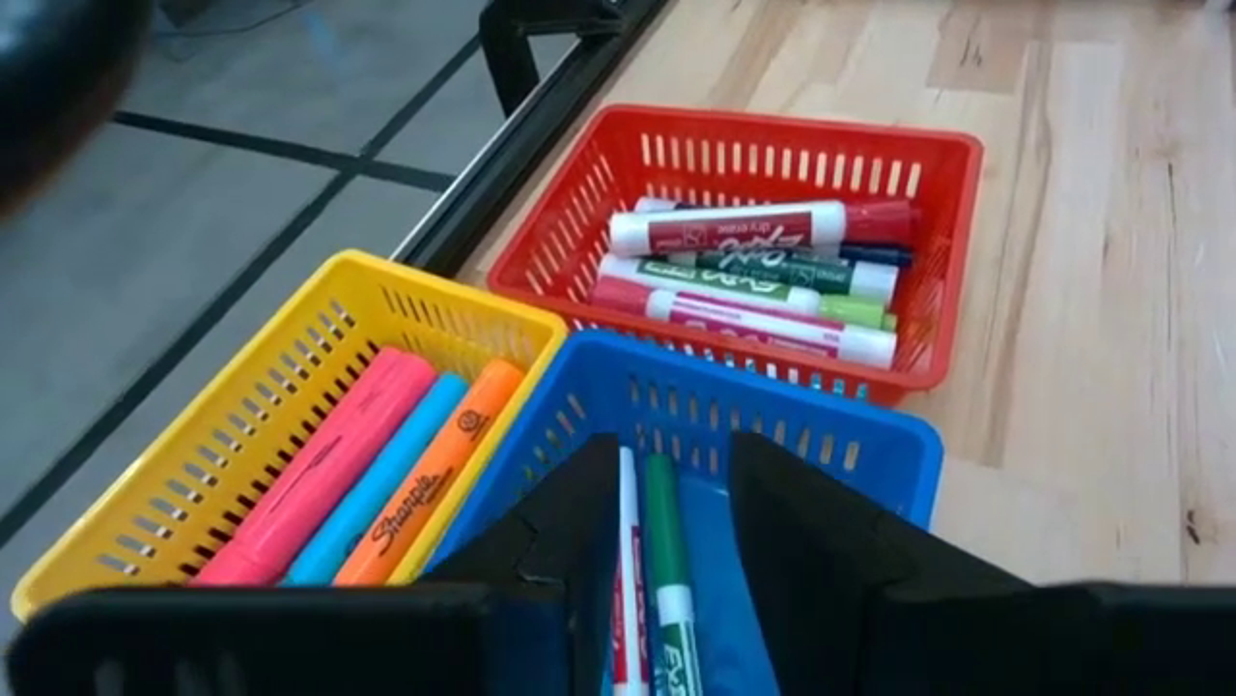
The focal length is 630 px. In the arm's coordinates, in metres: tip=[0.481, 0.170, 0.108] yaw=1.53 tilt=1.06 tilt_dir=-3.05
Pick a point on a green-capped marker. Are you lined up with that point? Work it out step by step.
Green-capped marker: pixel (663, 524)
Where the gripper would land if lowered straight down: (738, 637)
Gap right in the image ≈ -0.019 m
Gap up in the image ≈ 0.033 m
Image right, in the arm's axes = (cos(yaw), sin(yaw)) = (cos(1.53), sin(1.53)) = (0.041, 0.999)
Image up, in the arm's axes = (-sin(yaw), cos(yaw)) = (-0.999, 0.041)
Move = gap right × image right + gap up × image up = -0.019 × (0.041, 0.999) + 0.033 × (-0.999, 0.041) = (-0.034, -0.018) m
New position = tip + move = (0.481, 0.170) + (-0.034, -0.018) = (0.447, 0.152) m
Length of the move = √((-0.034)² + (-0.018)²) = 0.038 m
Lined up (within 0.02 m)? 0.038 ≥ 0.02, so no
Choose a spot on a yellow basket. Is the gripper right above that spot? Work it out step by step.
Yellow basket: pixel (147, 534)
Where the gripper would land if lowered straight down: (738, 637)
Gap right in the image ≈ -0.187 m
Gap up in the image ≈ 0.030 m
Image right, in the arm's axes = (cos(yaw), sin(yaw)) = (cos(1.53), sin(1.53)) = (0.041, 0.999)
Image up, in the arm's axes = (-sin(yaw), cos(yaw)) = (-0.999, 0.041)
Move = gap right × image right + gap up × image up = -0.187 × (0.041, 0.999) + 0.030 × (-0.999, 0.041) = (-0.038, -0.186) m
New position = tip + move = (0.481, 0.170) + (-0.038, -0.186) = (0.443, -0.016) m
Length of the move = √((-0.038)² + (-0.186)²) = 0.190 m
Lined up (within 0.02 m)? 0.190 ≥ 0.02, so no
